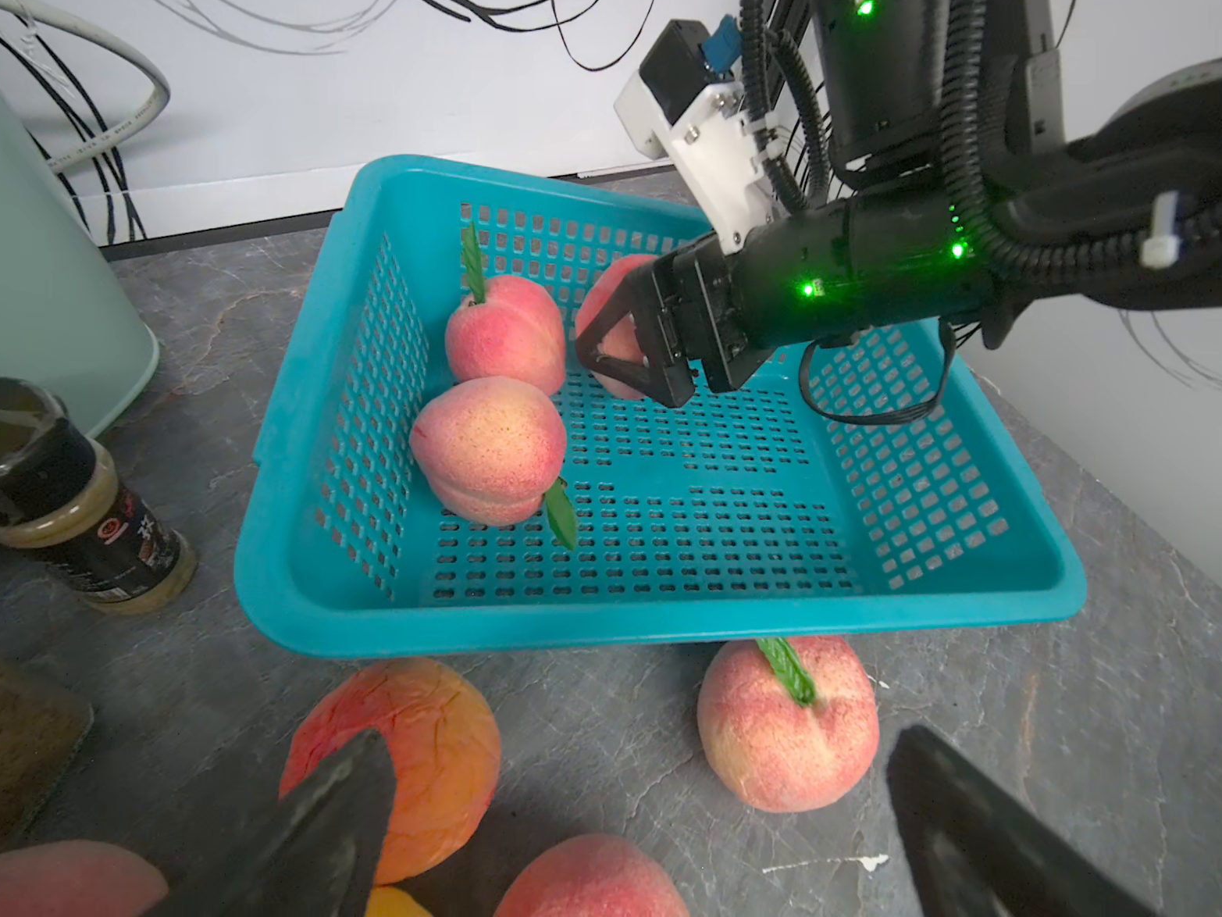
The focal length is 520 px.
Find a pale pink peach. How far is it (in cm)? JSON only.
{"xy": [490, 433], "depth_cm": 24.6}
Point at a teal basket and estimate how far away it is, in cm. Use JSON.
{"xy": [761, 518], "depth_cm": 35.3}
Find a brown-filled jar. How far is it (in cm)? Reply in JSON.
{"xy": [27, 504], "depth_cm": 16.7}
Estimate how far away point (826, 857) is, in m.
0.25
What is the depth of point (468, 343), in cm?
29.4
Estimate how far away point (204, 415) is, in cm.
29.4
